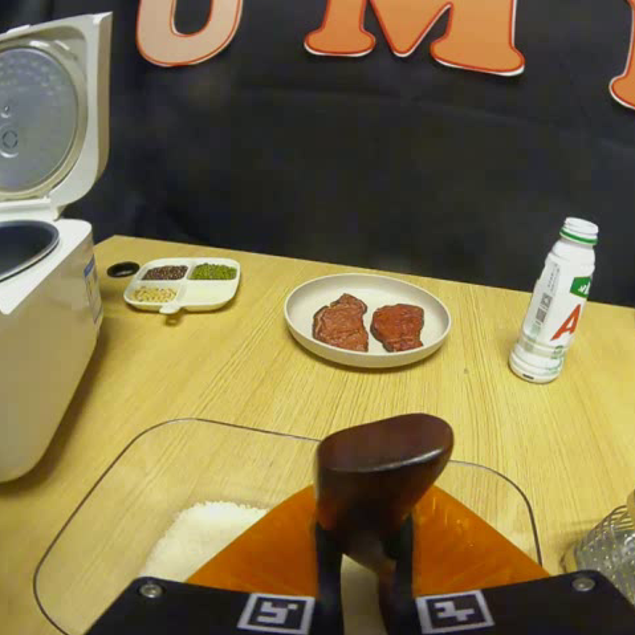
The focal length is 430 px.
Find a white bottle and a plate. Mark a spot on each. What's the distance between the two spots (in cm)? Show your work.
White bottle: pixel (566, 275), depth ≈ 37.3 cm
Plate: pixel (385, 290), depth ≈ 57.8 cm
Gap in the image plane ≈ 16.5 cm
Depth gap = 57.8 - 37.3 = 20.5 cm
Straight-line distance = √(gap in the image plane² + depth gap²) = √(16.5² + 20.5²) = 26.3 cm
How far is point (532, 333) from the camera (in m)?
0.413
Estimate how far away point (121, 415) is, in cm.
32.6
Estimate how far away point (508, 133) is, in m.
0.602
